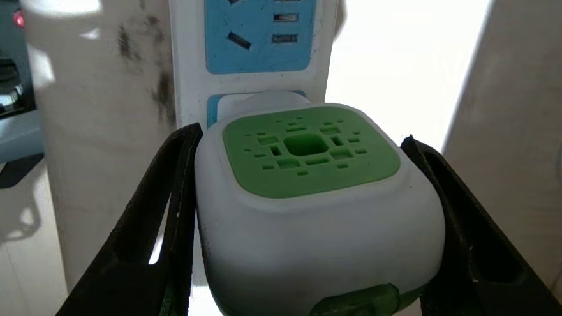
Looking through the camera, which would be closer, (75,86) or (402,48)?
(75,86)

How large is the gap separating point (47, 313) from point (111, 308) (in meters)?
1.331

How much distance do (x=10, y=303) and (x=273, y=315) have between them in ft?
4.326

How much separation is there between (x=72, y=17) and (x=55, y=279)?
3.802 ft

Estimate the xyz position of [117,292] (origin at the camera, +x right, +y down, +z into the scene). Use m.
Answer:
(-0.027, 0.022, 0.067)

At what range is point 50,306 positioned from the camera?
3.743ft

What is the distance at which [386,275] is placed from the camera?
0.081 m

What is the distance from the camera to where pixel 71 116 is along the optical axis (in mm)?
175

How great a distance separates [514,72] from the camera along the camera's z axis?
0.719 feet

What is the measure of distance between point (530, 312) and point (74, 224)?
19.4 centimetres

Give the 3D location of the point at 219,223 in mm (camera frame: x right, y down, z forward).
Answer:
(-12, 13, 81)

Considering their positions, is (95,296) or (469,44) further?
(469,44)

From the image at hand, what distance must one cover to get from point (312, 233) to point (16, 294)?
1.301m

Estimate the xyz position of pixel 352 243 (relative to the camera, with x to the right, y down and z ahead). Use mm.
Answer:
(13, 16, 78)

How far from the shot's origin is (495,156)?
0.804ft

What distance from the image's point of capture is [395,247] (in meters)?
0.080

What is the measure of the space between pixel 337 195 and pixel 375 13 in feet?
0.419

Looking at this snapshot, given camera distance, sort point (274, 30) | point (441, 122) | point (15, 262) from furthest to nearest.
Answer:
point (15, 262) → point (441, 122) → point (274, 30)

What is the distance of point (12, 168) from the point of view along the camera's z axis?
2.321 feet

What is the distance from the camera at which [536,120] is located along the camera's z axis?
24.0 centimetres

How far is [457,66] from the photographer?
20.8 centimetres

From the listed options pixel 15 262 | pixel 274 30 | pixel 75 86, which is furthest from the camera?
pixel 15 262

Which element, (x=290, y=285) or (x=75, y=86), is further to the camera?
(x=75, y=86)
